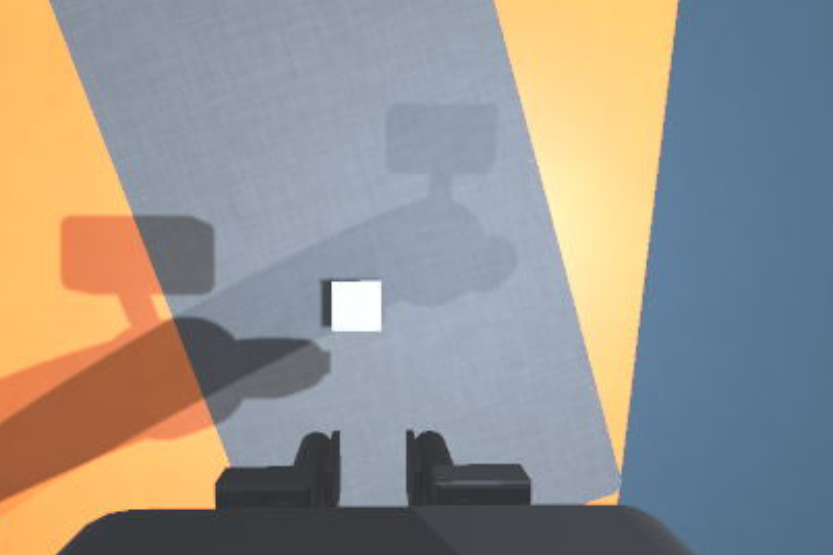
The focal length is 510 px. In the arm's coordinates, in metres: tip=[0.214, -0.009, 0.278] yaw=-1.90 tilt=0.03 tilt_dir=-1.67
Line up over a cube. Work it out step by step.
Cube: at (357, 305)
Spot straight below the gripper: (362, 330)
Gap right in the picture ≈ -0.003 m
Gap up in the picture ≈ 0.022 m
Picture right, in the arm's axes = (cos(yaw), sin(yaw)) = (cos(-1.90), sin(-1.90)) = (-0.323, -0.946)
Picture up, in the arm's axes = (-sin(yaw), cos(yaw)) = (0.946, -0.323)
Move = gap right * picture right + gap up * picture up = -0.003 * (-0.323, -0.946) + 0.022 * (0.946, -0.323) = (0.022, -0.004) m
New position = tip + move = (0.214, -0.009) + (0.022, -0.004) = (0.236, -0.013) m
Length of the move = sqrt(0.022^2 + (-0.004)^2) = 0.022 m
Lined up before moving (within 0.02 m)? 0.022 >= 0.02, so no
